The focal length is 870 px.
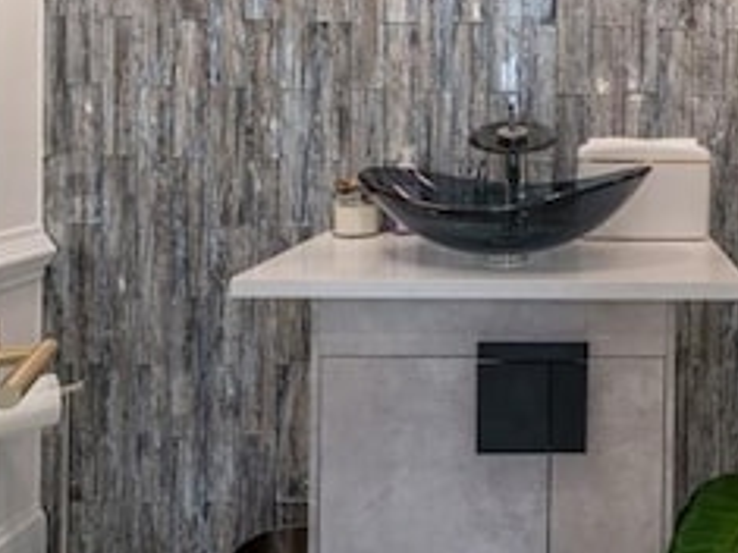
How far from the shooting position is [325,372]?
1.59m

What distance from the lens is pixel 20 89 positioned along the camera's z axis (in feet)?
7.04

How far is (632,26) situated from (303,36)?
767 millimetres

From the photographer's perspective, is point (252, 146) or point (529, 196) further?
point (252, 146)

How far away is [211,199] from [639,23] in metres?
1.07

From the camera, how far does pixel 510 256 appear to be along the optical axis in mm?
1555

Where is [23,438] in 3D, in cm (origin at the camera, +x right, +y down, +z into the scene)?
(-71, 33, 227)

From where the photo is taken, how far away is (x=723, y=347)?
6.52 ft

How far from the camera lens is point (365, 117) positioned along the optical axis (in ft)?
6.84

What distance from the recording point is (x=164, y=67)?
2.16 metres

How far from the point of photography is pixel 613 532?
152cm

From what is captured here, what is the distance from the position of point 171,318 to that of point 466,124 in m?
0.82

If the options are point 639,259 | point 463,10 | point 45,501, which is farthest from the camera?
point 45,501

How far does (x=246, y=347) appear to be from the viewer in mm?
2240

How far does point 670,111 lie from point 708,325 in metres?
0.52

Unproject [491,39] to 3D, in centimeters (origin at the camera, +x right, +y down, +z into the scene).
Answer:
(28, -55, 199)

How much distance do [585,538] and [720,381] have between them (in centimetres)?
68

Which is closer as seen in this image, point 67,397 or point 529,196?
point 529,196

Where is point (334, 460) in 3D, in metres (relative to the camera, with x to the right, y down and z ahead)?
(-0.04, 0.30, 1.61)

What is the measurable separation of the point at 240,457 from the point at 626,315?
1.13m

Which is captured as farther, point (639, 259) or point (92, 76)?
point (92, 76)

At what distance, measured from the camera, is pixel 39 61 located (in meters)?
2.20

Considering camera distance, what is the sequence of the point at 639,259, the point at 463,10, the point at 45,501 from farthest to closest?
the point at 45,501 > the point at 463,10 > the point at 639,259
